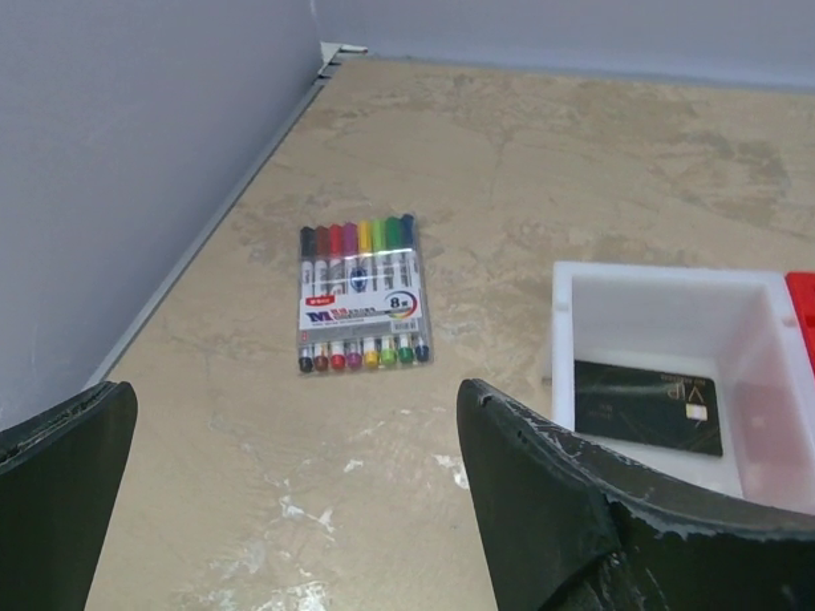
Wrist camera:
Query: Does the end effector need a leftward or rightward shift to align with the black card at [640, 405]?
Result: Right
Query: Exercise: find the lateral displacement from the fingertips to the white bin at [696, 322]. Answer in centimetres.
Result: 23.2 centimetres right
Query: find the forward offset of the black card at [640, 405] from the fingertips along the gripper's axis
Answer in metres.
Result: 0.108 metres
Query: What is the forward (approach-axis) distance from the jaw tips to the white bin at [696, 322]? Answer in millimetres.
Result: 137 millimetres
